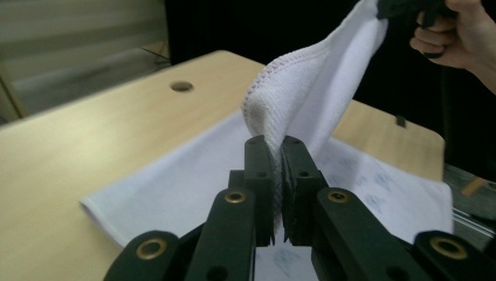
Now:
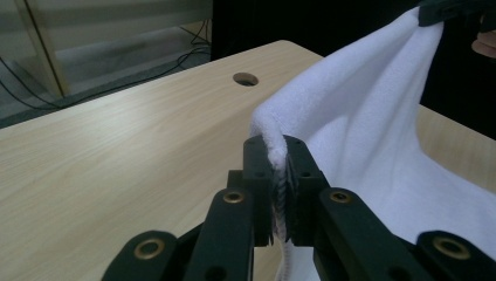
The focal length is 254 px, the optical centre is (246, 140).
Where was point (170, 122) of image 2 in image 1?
[110, 126]
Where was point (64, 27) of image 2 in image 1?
[20, 58]
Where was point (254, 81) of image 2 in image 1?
[190, 87]
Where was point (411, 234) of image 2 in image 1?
hidden
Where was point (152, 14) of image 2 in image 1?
[111, 38]
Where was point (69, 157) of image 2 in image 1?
[18, 160]
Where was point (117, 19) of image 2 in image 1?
[75, 46]
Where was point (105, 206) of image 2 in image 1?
[50, 193]
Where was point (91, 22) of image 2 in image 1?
[49, 51]
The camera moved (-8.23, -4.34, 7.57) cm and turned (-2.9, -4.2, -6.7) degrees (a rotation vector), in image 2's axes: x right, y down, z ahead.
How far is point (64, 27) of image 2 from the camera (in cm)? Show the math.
Match in image 1: (20, 58)
Lens distortion: small
Corrected for the turn = (20, 58) rotated by (2.9, 4.2, 6.7) degrees = (58, 25)
Parallax in x = 58 - 64 = -6 px, too small to triangulate
Estimated depth: about 117.4 cm
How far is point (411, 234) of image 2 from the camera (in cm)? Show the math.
Match in image 1: hidden, so can't triangulate
Estimated depth: about 27.1 cm
